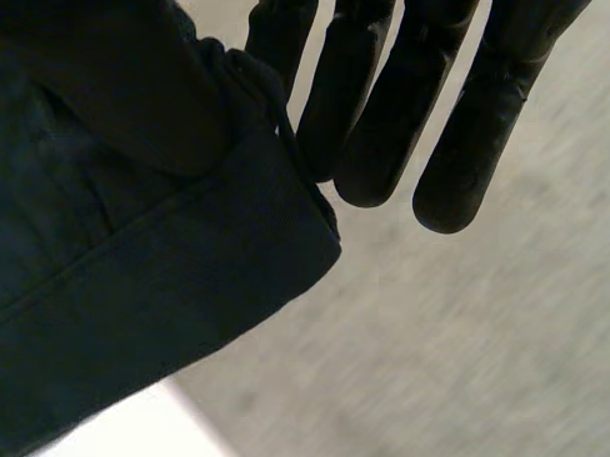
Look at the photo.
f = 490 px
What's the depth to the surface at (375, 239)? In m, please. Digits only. 0.695
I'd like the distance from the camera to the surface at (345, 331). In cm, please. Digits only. 69.6
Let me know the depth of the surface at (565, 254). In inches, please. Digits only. 24.7
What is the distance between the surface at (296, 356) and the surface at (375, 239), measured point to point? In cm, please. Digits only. 20.3
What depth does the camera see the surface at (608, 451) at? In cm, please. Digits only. 59.8
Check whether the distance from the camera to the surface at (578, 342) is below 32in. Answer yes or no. yes
